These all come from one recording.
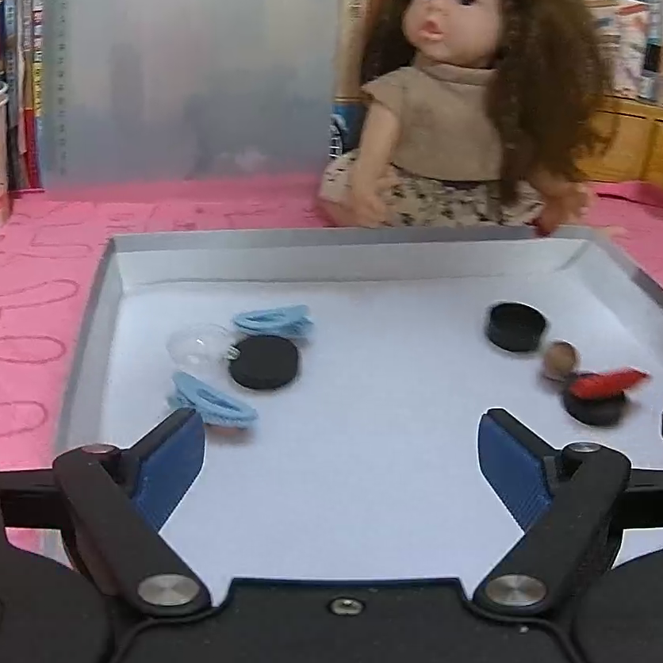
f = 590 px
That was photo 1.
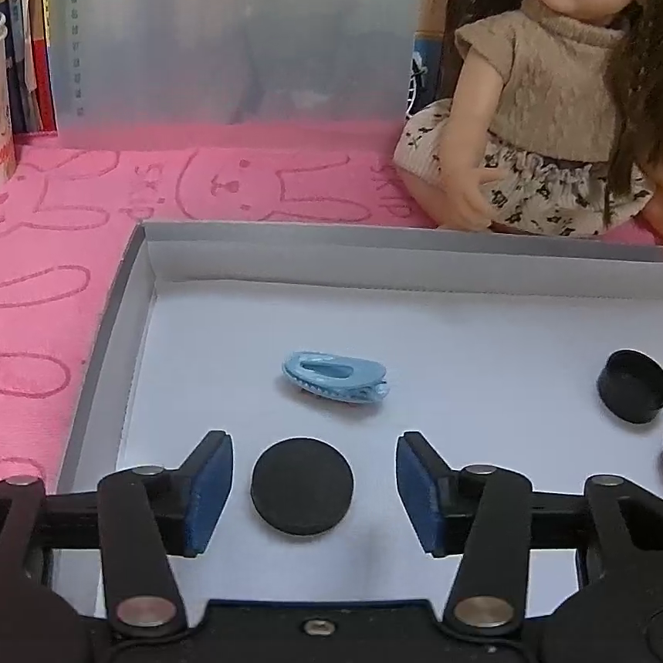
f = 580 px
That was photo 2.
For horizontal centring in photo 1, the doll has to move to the left.
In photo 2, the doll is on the right.
